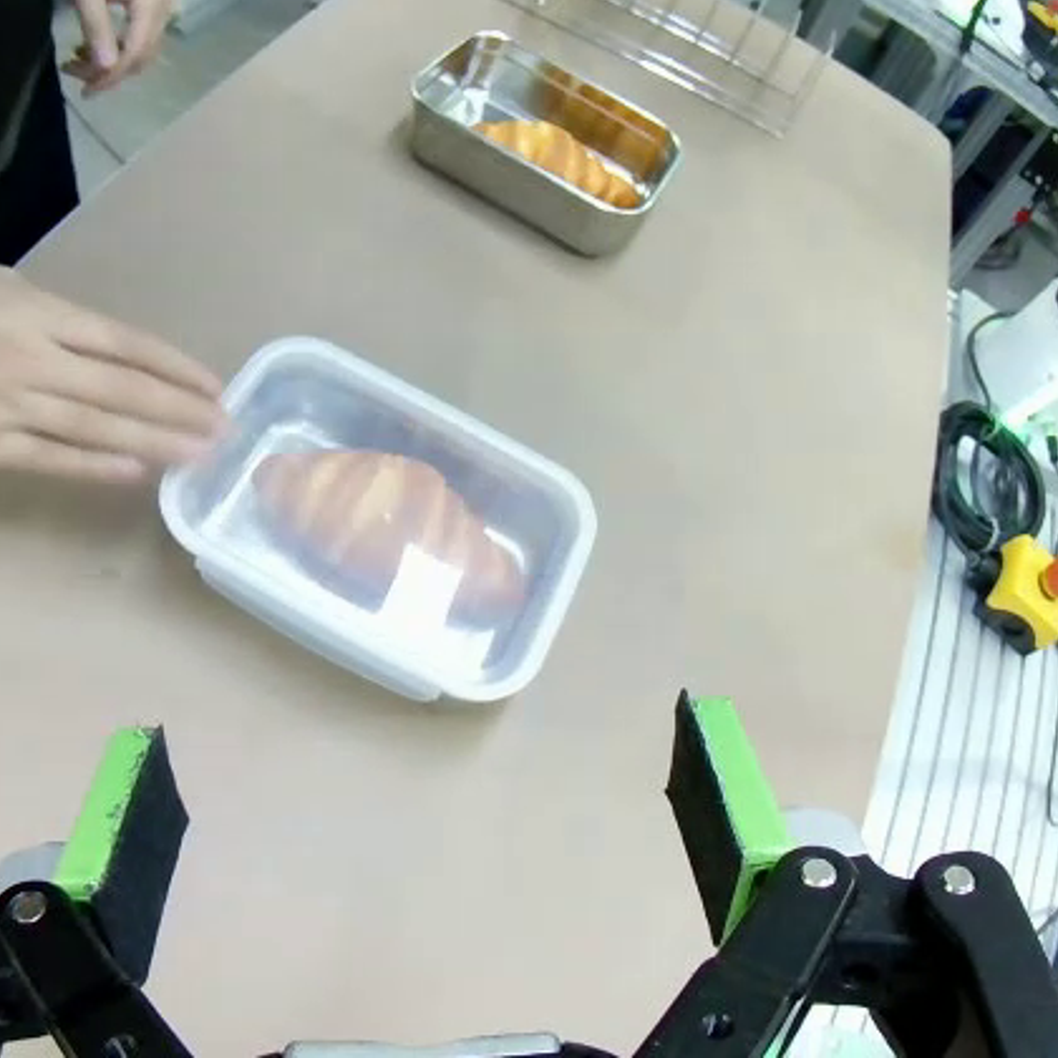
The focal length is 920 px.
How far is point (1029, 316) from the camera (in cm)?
81.0
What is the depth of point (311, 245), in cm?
57.4
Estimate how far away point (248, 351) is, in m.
0.524
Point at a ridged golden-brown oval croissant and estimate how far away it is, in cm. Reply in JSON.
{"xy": [348, 510], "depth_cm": 44.2}
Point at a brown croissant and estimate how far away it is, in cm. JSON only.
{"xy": [540, 144], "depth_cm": 61.4}
